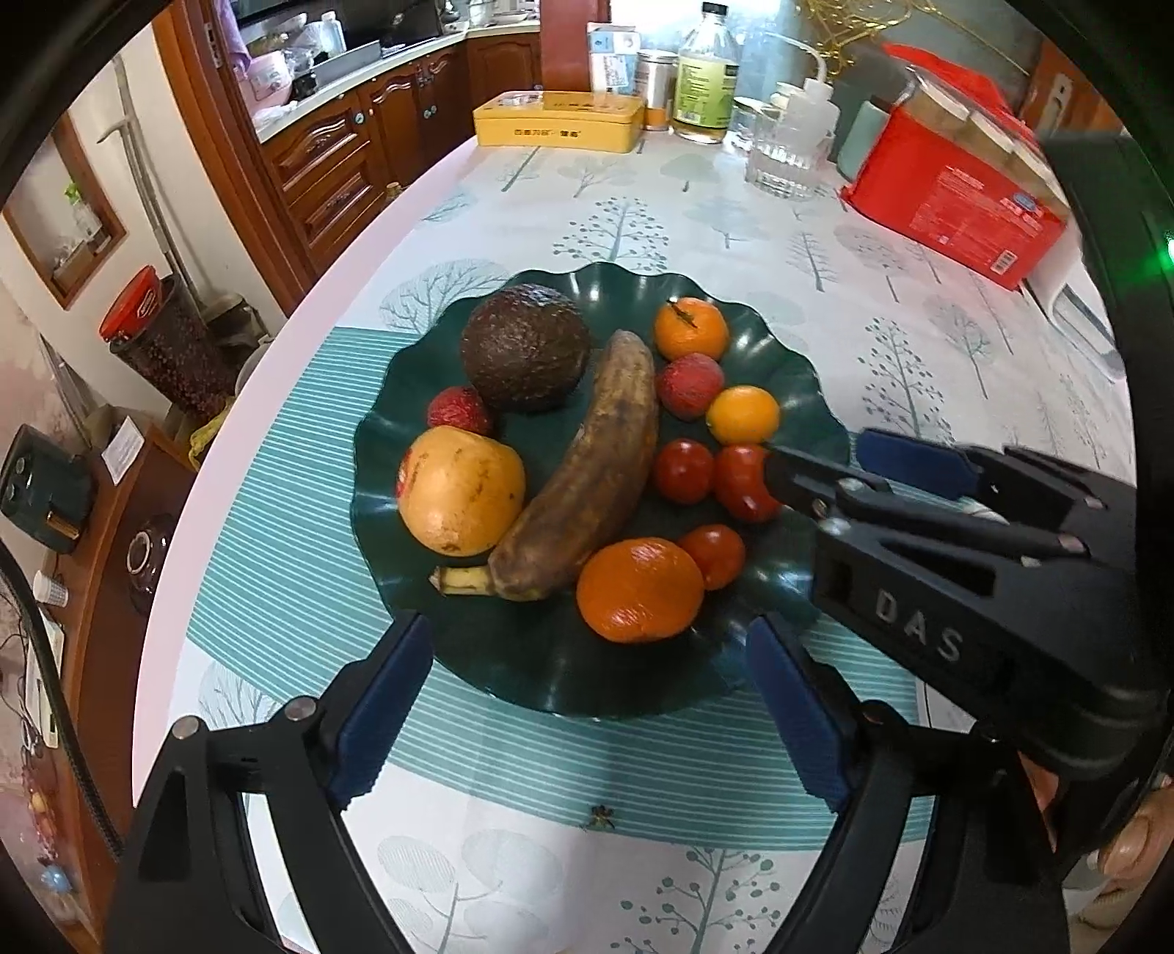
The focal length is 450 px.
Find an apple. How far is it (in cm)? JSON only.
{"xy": [459, 489], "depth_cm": 15.7}
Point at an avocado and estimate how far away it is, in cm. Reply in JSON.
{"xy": [525, 346], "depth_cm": 18.1}
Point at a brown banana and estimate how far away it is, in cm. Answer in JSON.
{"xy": [588, 470], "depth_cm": 17.6}
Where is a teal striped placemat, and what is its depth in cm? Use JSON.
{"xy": [294, 529], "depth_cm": 20.8}
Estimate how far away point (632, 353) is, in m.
0.21
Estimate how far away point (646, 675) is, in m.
0.17
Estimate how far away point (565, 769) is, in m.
0.17
